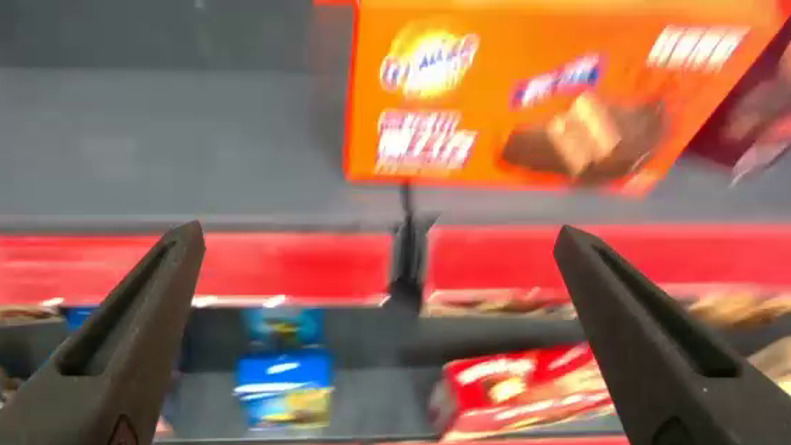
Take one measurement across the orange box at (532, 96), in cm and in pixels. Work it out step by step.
True size ≈ 17.3 cm
Endpoints: (349, 96), (724, 96)
Size in pixels = 724 - 349 = 375 px
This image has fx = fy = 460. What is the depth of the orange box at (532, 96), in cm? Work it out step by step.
Distance from the camera = focal length * true size / size in pixels = 460 * 17.3 / 375 = 21.2 cm
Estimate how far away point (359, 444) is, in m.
0.569
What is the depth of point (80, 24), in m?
0.358
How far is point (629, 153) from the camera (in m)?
0.235
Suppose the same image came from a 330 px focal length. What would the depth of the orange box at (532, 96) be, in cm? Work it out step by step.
Distance from the camera = focal length * true size / size in pixels = 330 * 17.3 / 375 = 15.2 cm
